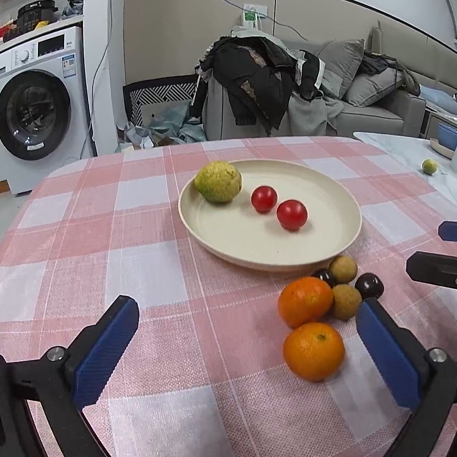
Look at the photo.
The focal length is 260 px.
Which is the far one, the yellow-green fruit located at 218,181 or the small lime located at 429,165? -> small lime
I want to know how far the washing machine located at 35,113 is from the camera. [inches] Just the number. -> 47.3
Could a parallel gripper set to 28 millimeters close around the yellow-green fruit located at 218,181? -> No
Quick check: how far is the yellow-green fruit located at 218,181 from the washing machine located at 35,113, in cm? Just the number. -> 176.8
